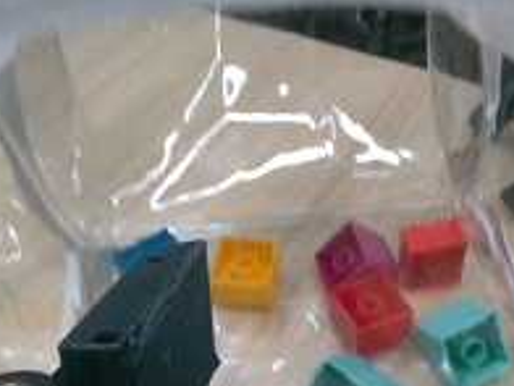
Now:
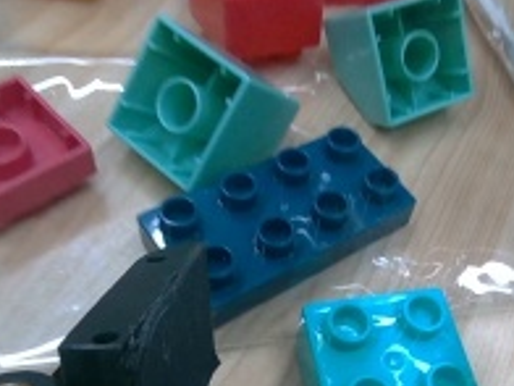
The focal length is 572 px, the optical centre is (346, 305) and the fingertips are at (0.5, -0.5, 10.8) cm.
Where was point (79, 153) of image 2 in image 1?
out of view
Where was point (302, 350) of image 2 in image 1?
out of view
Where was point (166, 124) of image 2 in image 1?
out of view
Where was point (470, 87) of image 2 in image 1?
[507, 361]
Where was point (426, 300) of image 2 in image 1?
out of view
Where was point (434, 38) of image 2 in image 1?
[482, 341]
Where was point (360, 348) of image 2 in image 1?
out of view
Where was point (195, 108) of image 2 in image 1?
out of view
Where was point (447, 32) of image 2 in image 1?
[490, 336]
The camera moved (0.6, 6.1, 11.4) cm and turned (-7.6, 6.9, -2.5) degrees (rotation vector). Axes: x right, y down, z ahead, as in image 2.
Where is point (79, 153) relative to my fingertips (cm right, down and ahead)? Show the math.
In image 1: out of view, so can't triangulate
Depth ≈ 13.6 cm
Right of the camera = (x - centre x) * depth / focal length = (79 - 346) * 13.6 / 572 = -6.3 cm
Down from the camera = (y - centre y) * depth / focal length = (153 - 305) * 13.6 / 572 = -3.6 cm
From the fingertips = (right, down, depth) - fingertips = (-6.3, -3.6, 13.6) - (0.5, -0.5, 10.8) = (-6.8, -3.1, 2.8) cm
Between the fingers? no
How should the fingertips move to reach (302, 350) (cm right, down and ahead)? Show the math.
In image 1: out of view, so can't triangulate
Depth ≈ 12.3 cm
Right of the camera = (x - centre x) * depth / focal length = (302 - 346) * 12.3 / 572 = -0.9 cm
Down from the camera = (y - centre y) * depth / focal length = (350 - 305) * 12.3 / 572 = 1.0 cm
From the fingertips = (right, down, depth) - fingertips = (-0.9, 1.0, 12.3) - (0.5, -0.5, 10.8) = (-1.4, 1.5, 1.5) cm
Between the fingers? no
